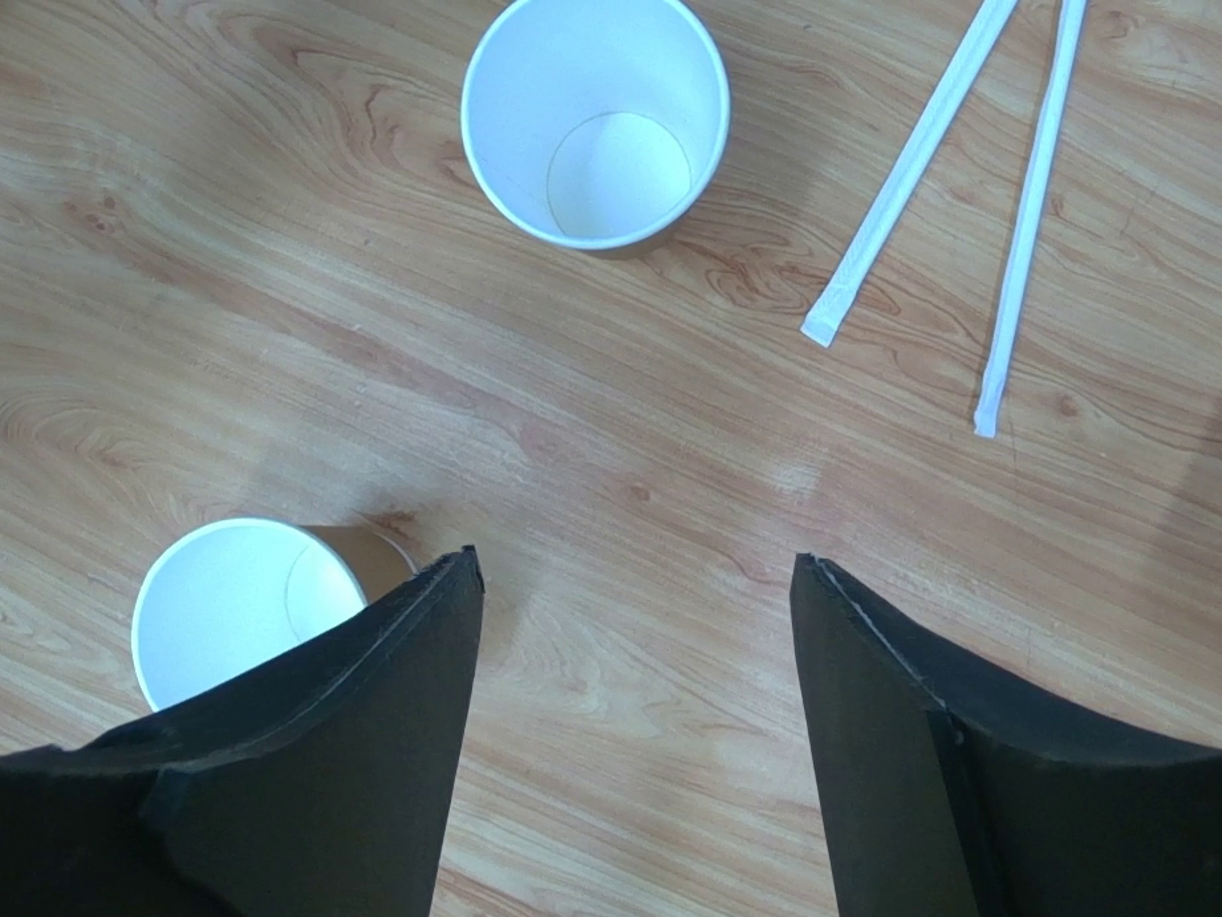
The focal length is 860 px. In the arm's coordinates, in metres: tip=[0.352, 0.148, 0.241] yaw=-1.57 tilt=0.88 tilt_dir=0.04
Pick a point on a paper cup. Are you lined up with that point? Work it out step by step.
Paper cup: at (597, 84)
Going straight down, the gripper lands at: (669, 514)
Gap right in the picture ≈ -0.025 m
Gap up in the picture ≈ 0.169 m
Picture right, in the arm's axes = (cos(yaw), sin(yaw)) = (cos(-1.57), sin(-1.57)) = (0.001, -1.000)
Picture up, in the arm's axes = (-sin(yaw), cos(yaw)) = (1.000, 0.001)
Move = gap right · picture right + gap up · picture up = -0.025 · (0.001, -1.000) + 0.169 · (1.000, 0.001) = (0.169, 0.025) m
Goal = tip + move = (0.352, 0.148) + (0.169, 0.025) = (0.521, 0.173) m
Length of the move = √(0.169² + 0.025²) = 0.171 m
Lined up (within 0.02 m)? 0.171 ≥ 0.02, so no
